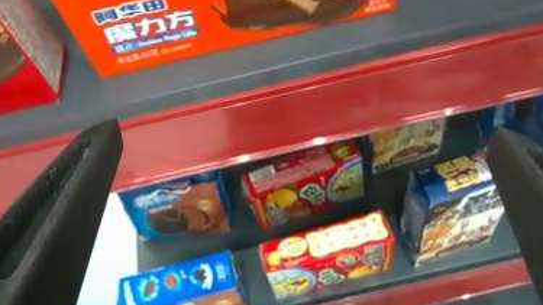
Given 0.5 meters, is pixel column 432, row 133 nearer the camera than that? nope
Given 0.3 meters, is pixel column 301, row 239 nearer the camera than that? nope
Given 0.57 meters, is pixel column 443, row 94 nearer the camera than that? yep
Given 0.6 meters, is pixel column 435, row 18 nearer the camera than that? yep
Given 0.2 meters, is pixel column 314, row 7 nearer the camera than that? nope
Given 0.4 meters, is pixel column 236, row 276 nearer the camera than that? nope
